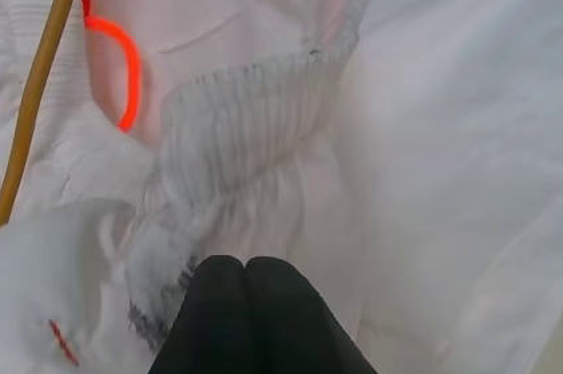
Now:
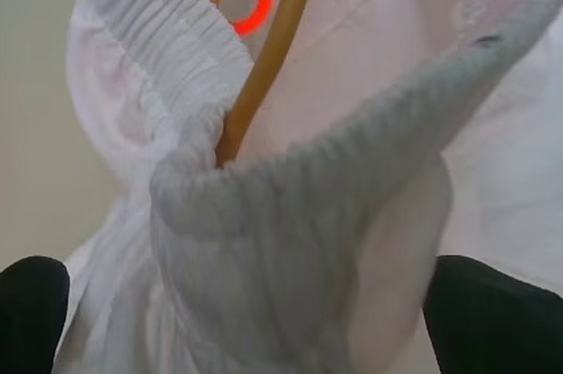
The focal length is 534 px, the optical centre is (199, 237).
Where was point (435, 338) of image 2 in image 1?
on the gripper
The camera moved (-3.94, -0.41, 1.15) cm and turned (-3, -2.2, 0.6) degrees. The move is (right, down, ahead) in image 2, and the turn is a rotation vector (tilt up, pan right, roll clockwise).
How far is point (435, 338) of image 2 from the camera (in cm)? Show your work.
Match in image 1: it moves with the camera, so can't triangulate
Depth: about 8.9 cm
